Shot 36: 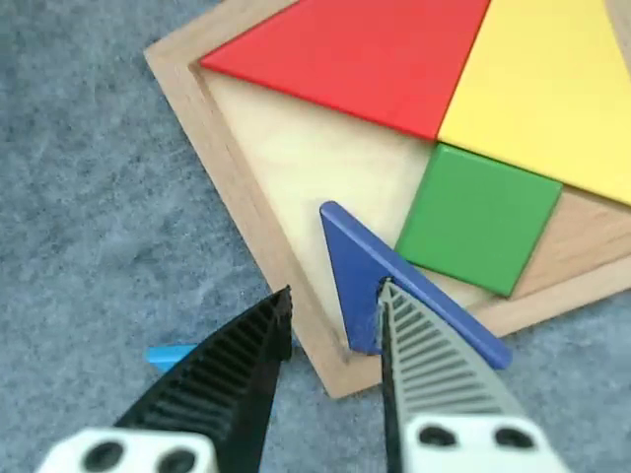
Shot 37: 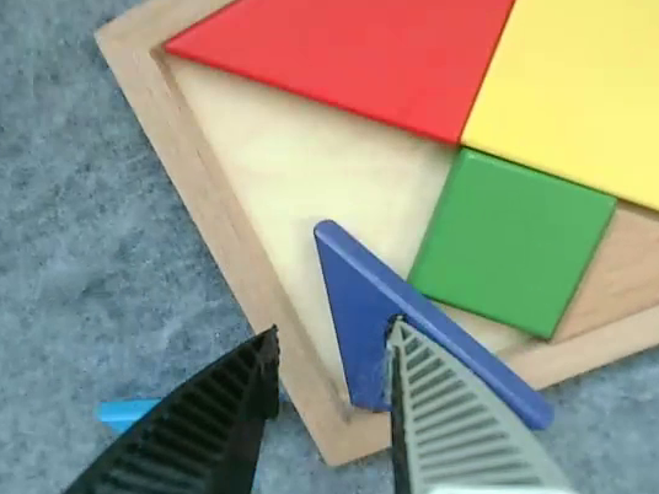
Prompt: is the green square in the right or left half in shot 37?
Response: Right.

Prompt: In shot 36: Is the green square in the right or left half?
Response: Right.

